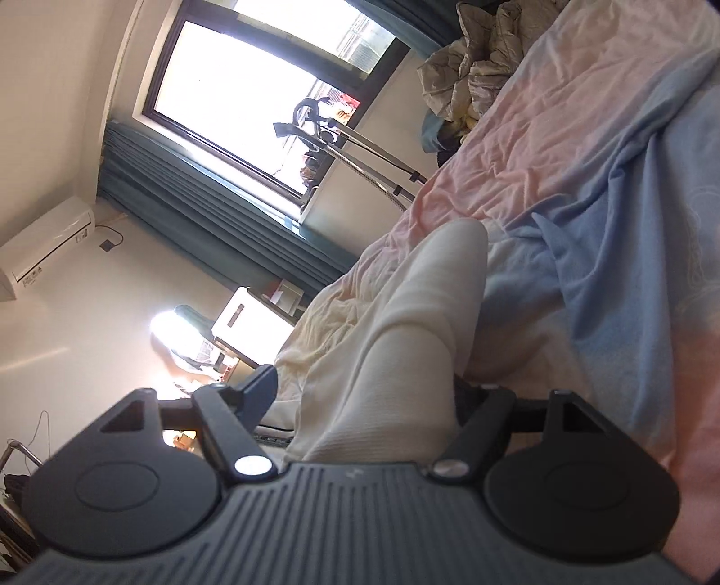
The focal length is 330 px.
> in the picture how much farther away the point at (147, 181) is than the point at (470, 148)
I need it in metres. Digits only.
1.43
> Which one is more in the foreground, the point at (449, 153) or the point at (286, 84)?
point at (449, 153)
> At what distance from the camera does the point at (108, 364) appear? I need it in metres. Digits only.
1.42
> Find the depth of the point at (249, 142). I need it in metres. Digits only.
1.92
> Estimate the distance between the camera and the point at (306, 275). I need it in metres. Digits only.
2.06
